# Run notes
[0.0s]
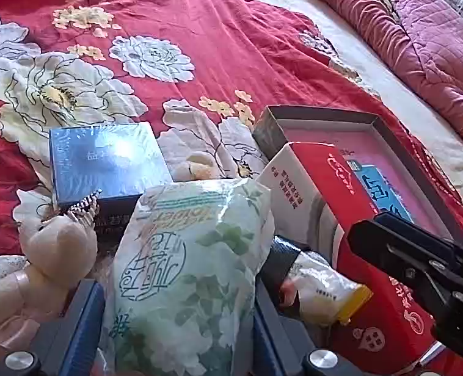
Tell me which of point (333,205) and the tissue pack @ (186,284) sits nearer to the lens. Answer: the tissue pack @ (186,284)
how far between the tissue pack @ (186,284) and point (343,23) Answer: around 103.5 centimetres
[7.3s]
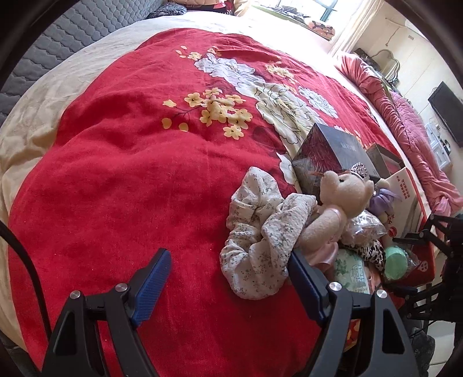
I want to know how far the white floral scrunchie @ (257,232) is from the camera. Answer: around 13.2 centimetres
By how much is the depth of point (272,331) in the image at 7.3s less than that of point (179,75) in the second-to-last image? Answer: 31.7 centimetres
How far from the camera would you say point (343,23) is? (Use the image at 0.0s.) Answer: around 95.0 centimetres
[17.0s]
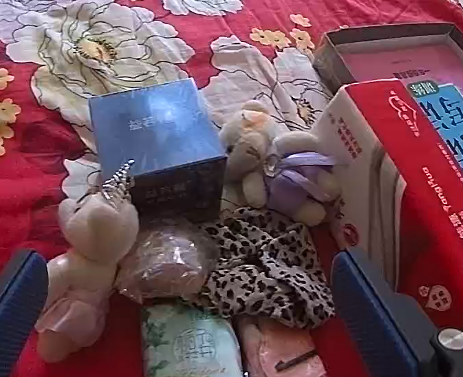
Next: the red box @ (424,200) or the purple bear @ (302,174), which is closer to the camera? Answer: the red box
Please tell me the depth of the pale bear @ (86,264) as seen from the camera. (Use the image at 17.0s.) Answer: around 20.8 centimetres
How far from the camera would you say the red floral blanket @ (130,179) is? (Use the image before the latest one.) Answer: around 12.6 centimetres
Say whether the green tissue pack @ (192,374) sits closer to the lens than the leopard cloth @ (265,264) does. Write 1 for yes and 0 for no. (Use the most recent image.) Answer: 1
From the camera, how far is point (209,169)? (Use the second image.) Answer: around 15.8 centimetres
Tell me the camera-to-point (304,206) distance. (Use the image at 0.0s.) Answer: around 25.5 centimetres
